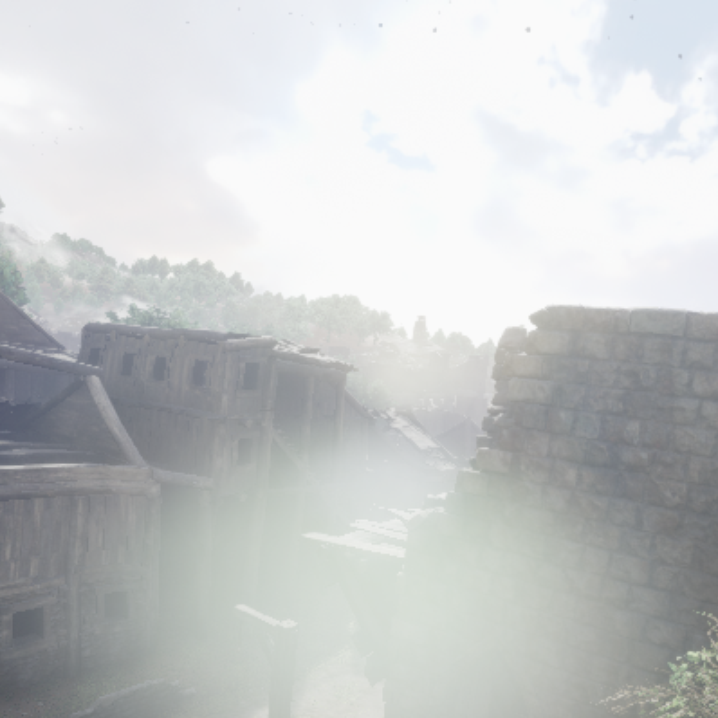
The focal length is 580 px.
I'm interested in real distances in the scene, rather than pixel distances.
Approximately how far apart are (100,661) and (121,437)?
6.75m

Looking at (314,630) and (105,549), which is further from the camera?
(314,630)

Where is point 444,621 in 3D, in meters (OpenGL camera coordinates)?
(1.52, -4.65, -9.64)

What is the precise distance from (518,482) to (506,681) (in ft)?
24.6

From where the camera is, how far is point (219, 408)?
68.4ft

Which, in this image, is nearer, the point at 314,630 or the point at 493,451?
the point at 493,451

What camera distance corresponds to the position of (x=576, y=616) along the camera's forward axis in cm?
854

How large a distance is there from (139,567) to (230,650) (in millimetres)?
4391

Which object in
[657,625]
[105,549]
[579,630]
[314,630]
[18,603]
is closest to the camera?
[657,625]

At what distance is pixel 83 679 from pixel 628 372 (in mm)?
16600

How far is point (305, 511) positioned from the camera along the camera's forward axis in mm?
27746

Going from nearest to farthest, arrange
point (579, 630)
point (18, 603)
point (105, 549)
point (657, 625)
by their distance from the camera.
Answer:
point (657, 625) → point (579, 630) → point (18, 603) → point (105, 549)

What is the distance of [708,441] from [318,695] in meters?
13.8

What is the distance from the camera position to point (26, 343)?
33.6 m

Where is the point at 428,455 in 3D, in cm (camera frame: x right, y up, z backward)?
(435, -607, -3490)

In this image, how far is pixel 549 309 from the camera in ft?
30.6

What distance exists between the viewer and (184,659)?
18.0 metres

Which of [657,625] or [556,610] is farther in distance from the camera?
[556,610]

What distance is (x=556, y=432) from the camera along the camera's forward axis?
29.6 ft

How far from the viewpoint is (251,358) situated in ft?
71.8

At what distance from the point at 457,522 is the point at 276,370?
14100 millimetres

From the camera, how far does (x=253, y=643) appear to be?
19857mm

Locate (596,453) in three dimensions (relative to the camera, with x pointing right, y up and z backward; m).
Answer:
(3.73, -1.50, -8.68)
